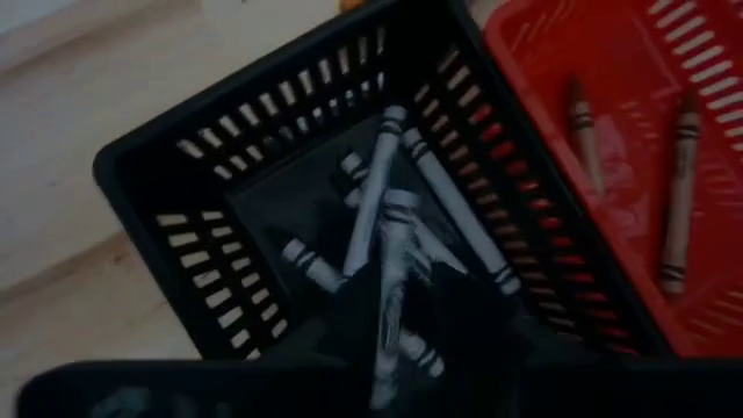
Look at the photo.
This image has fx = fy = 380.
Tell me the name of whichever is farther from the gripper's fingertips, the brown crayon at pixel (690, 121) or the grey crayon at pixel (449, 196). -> brown crayon
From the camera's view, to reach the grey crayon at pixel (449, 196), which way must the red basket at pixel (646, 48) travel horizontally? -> left
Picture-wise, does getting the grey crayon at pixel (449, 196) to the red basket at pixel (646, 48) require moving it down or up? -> up
